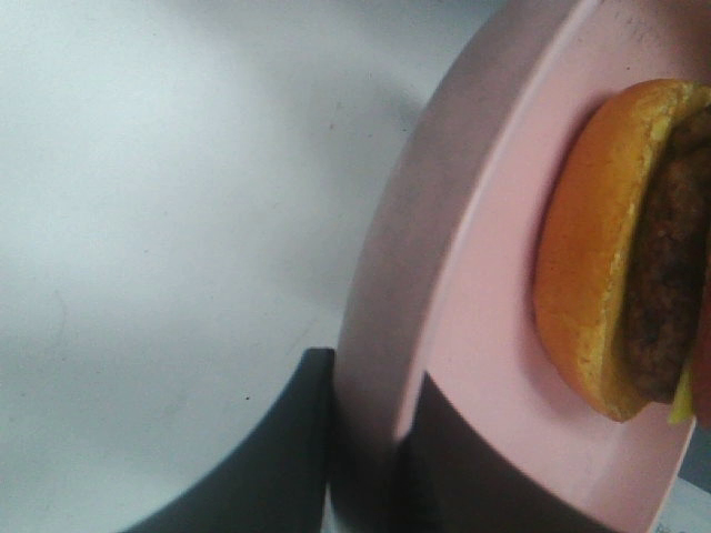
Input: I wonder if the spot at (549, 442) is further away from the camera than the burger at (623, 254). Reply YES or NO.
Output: YES
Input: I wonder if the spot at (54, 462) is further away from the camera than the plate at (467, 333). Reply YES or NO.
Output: YES
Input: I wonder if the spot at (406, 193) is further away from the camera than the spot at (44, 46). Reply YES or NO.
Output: NO
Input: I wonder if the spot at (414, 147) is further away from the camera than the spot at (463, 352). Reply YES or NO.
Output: NO
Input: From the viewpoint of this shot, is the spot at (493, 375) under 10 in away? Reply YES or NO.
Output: YES
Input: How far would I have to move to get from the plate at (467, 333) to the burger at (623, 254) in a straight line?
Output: about 1.7 in
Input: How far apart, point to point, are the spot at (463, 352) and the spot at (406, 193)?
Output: about 2.5 in
